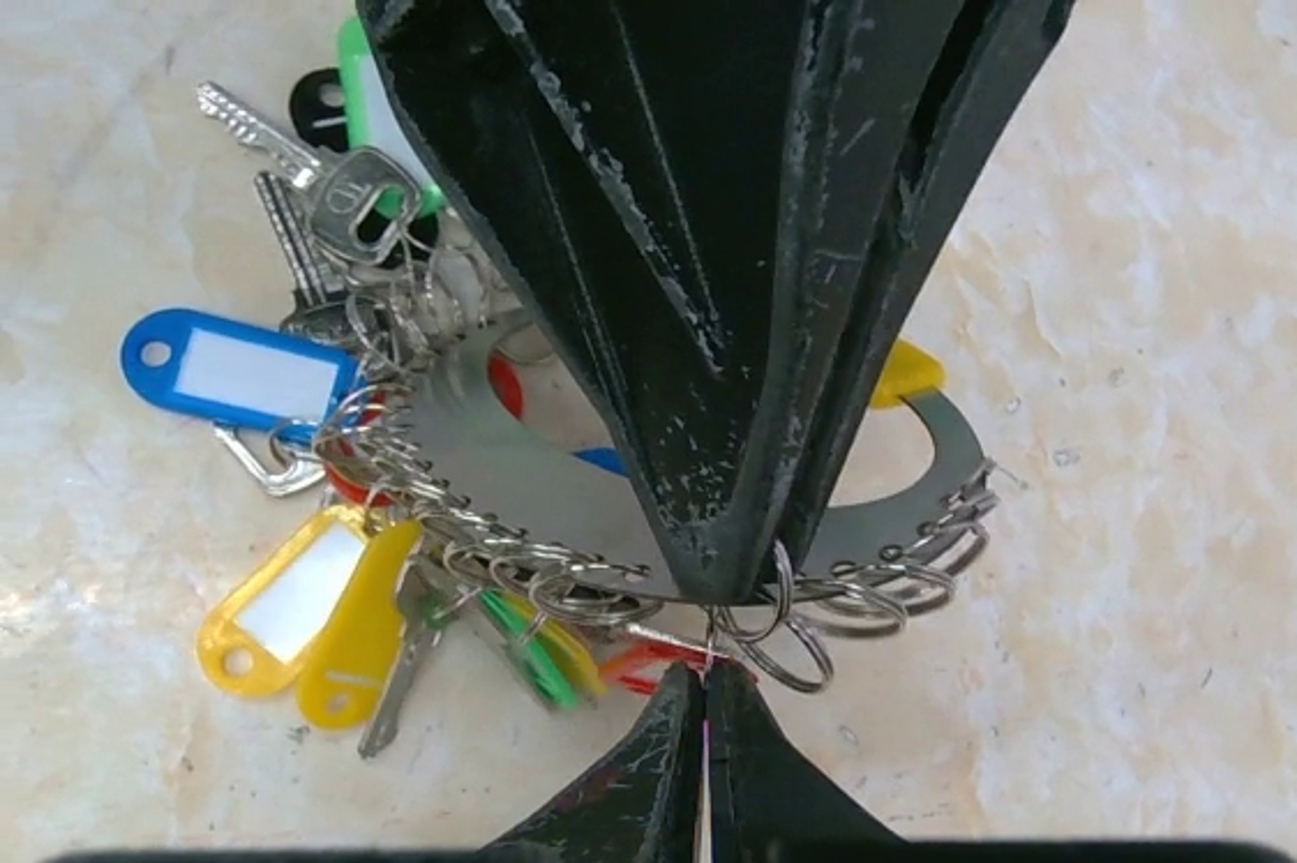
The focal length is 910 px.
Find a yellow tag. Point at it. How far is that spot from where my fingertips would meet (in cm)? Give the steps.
Where the fingertips would meet: at (713, 684), depth ≈ 14.9 cm
Yellow tag: at (338, 691), depth ≈ 18.9 cm
Forward = object depth - fingertip depth = 18.9 - 14.9 = 4.0 cm
Right of the fingertips ≈ -8.0 cm
Down from the fingertips ≈ 0.7 cm
Distance = √(forward² + right² + down²) = √(4.0² + (-8.0)² + 0.7²) = 9.0 cm
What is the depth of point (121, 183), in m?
0.19
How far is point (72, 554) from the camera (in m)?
0.18
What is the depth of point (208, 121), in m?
0.20
